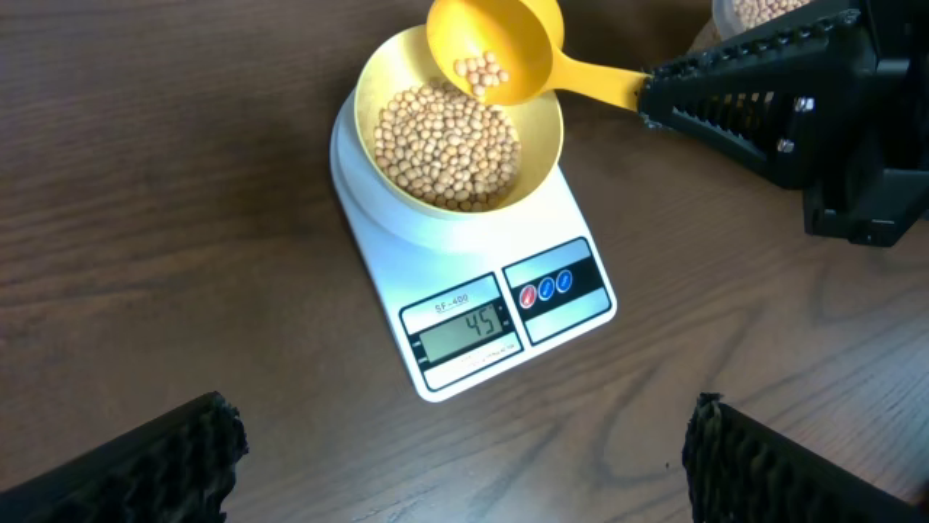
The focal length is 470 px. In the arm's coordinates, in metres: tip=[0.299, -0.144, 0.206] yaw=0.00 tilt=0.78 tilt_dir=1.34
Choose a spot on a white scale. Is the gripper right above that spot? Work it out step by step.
White scale: pixel (495, 289)
Where the gripper would land: (387, 413)
Offset right in the image ≈ 0.063 m
Offset up in the image ≈ 0.078 m
Image right, in the arm's axes = (cos(yaw), sin(yaw)) = (cos(0.00), sin(0.00)) = (1.000, 0.000)
Image up, in the arm's axes = (-sin(yaw), cos(yaw)) = (0.000, 1.000)
Move = offset right × image right + offset up × image up = 0.063 × (1.000, 0.000) + 0.078 × (0.000, 1.000) = (0.063, 0.078) m
New position = tip + move = (0.299, -0.144) + (0.063, 0.078) = (0.362, -0.066) m
Distance to move = √(0.063² + 0.078²) = 0.100 m
Lined up (within 0.02 m)? 0.100 ≥ 0.02, so no
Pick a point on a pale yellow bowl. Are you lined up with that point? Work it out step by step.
Pale yellow bowl: pixel (401, 67)
Where the gripper would land: (387, 413)
Offset right in the image ≈ -0.009 m (measured in the arm's xy plane; from this camera angle, the point appears right of the landing spot)
Offset up in the image ≈ 0.198 m
Image right, in the arm's axes = (cos(yaw), sin(yaw)) = (cos(0.00), sin(0.00)) = (1.000, 0.000)
Image up, in the arm's axes = (-sin(yaw), cos(yaw)) = (0.000, 1.000)
Move = offset right × image right + offset up × image up = -0.009 × (1.000, 0.000) + 0.198 × (0.000, 1.000) = (-0.009, 0.198) m
New position = tip + move = (0.299, -0.144) + (-0.009, 0.198) = (0.290, 0.054) m
Distance to move = √((-0.009)² + 0.198²) = 0.198 m
Lined up (within 0.02 m)? 0.198 ≥ 0.02, so no
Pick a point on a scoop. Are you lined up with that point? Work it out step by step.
Scoop: pixel (475, 31)
Where the gripper would land: (387, 413)
Offset right in the image ≈ 0.027 m
Offset up in the image ≈ 0.199 m
Image right, in the arm's axes = (cos(yaw), sin(yaw)) = (cos(0.00), sin(0.00)) = (1.000, 0.000)
Image up, in the arm's axes = (-sin(yaw), cos(yaw)) = (0.000, 1.000)
Move = offset right × image right + offset up × image up = 0.027 × (1.000, 0.000) + 0.199 × (0.000, 1.000) = (0.027, 0.199) m
New position = tip + move = (0.299, -0.144) + (0.027, 0.199) = (0.326, 0.055) m
Distance to move = √(0.027² + 0.199²) = 0.201 m
Lined up (within 0.02 m)? 0.201 ≥ 0.02, so no
